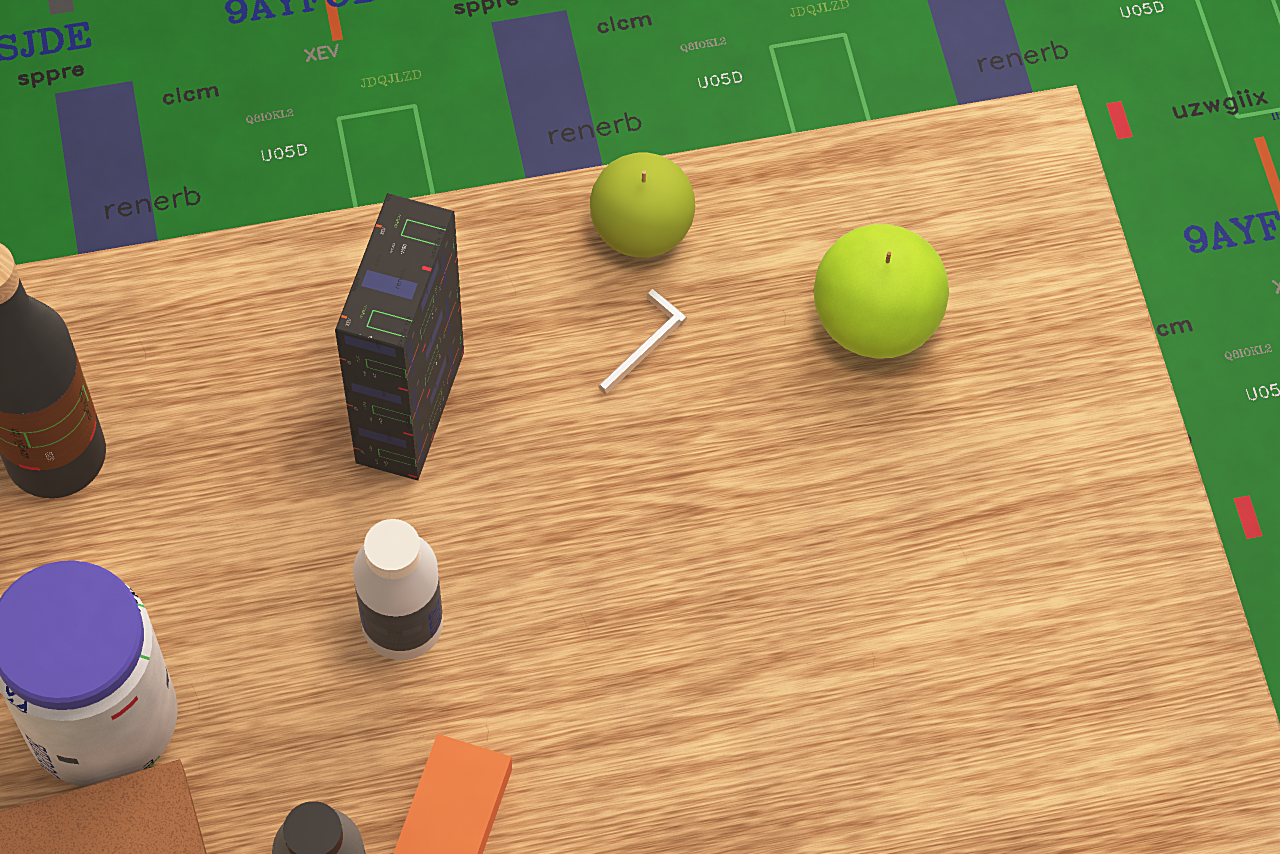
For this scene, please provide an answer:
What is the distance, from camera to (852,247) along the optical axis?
5.608ft

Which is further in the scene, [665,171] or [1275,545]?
[1275,545]

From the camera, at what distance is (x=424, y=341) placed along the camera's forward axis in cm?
161.1

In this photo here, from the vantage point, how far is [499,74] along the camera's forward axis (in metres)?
2.576

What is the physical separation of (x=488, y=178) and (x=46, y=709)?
1088 mm

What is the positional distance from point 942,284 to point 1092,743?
28.2 centimetres

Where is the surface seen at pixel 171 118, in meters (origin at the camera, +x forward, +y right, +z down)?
(2.548, -0.411, -0.270)

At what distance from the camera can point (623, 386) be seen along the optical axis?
1743 mm

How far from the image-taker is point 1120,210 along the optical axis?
2.532 metres

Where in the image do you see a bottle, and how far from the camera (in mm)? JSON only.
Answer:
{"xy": [398, 591], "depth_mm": 1585}

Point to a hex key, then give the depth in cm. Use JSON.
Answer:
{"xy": [648, 343], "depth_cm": 174.8}

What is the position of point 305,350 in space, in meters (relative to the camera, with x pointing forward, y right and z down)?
(1.748, -0.201, -0.046)

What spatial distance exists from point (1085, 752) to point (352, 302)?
48.7cm

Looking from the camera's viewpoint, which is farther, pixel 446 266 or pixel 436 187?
pixel 436 187

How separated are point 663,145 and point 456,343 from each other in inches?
34.14

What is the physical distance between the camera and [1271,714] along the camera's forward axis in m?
1.664

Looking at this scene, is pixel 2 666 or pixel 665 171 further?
pixel 665 171

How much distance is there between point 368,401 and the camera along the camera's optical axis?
64.23 inches

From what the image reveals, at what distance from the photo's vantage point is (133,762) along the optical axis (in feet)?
5.272
